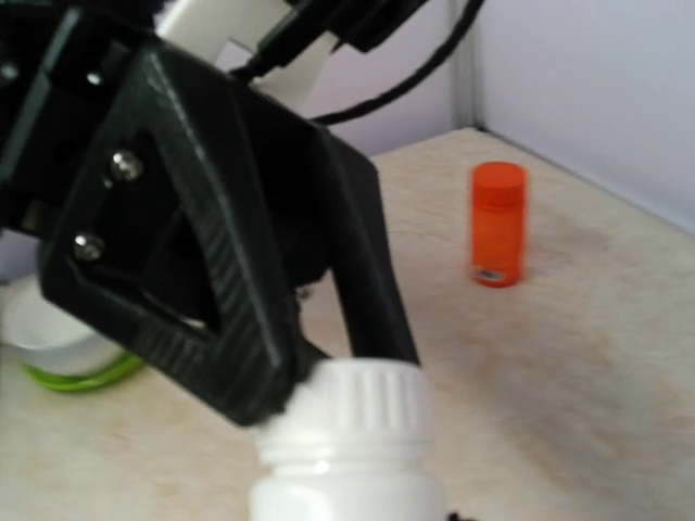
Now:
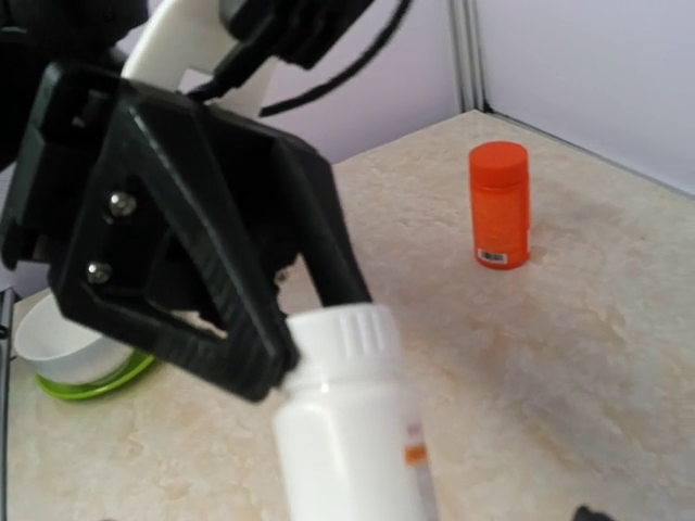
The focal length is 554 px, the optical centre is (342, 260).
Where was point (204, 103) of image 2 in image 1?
moved
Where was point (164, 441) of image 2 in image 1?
[155, 438]
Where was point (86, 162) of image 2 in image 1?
moved
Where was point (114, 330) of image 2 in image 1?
moved
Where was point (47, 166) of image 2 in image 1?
moved
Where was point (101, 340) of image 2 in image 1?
[96, 332]
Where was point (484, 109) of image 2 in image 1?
[478, 127]
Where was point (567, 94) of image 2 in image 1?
[563, 120]
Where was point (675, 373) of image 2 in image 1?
[662, 398]
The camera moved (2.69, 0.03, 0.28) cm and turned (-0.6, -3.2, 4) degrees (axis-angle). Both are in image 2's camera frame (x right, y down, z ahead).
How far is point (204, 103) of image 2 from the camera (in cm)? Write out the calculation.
In image 1: it moved, so can't triangulate
Depth by eye ≈ 17.3 cm
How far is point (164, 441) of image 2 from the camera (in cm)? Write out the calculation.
In image 1: (155, 438)
Lens distortion: too large to triangulate
Depth by eye ≈ 41.5 cm
